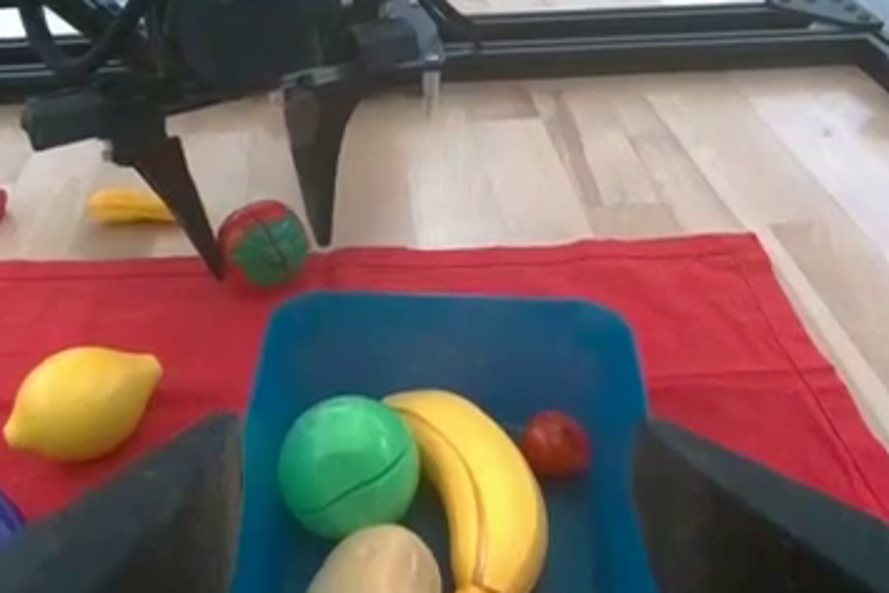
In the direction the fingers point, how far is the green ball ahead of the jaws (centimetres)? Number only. 14
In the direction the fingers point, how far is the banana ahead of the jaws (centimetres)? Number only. 15
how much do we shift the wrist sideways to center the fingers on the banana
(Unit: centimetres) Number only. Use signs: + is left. -3
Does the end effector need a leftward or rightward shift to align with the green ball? left
